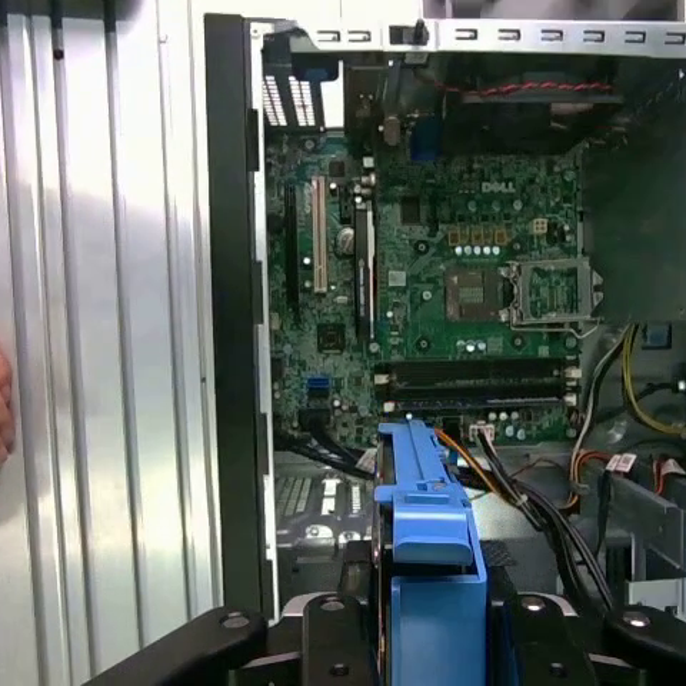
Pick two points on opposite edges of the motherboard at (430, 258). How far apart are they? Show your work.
Physical size: about 20.1 cm
Edge pixels: (429, 161), (434, 421)
Size in pixels = sqrt((434 - 429)^2 + (421 - 161)^2) = 260 px
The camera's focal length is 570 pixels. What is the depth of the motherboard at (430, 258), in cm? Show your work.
Distance = focal length * physical size / size in pixels = 570 * 20.1 / 260 = 44.1 cm
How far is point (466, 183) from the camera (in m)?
0.44
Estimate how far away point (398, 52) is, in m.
0.28
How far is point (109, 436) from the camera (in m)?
0.45
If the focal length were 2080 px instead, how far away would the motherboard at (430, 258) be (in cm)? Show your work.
Distance = focal length * physical size / size in pixels = 2080 * 20.1 / 260 = 160.8 cm
